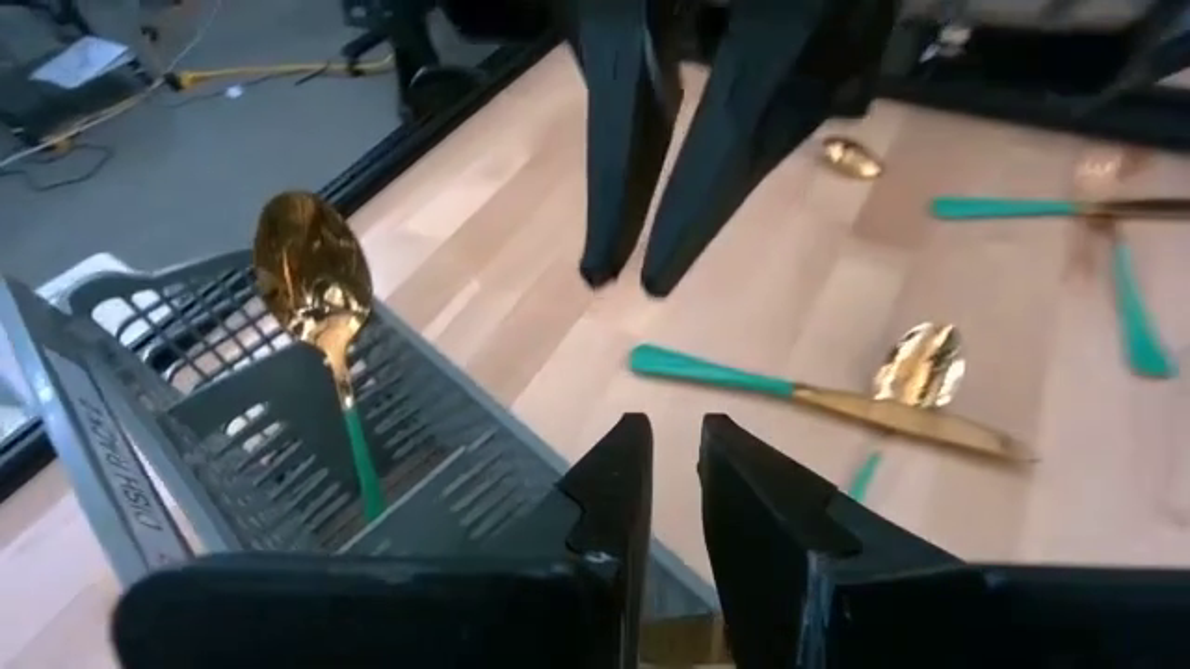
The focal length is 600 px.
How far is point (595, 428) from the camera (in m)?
0.364
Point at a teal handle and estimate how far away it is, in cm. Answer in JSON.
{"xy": [655, 361], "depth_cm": 38.9}
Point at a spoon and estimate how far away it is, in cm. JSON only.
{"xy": [307, 257], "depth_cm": 24.4}
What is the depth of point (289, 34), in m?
3.020
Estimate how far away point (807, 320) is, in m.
0.404
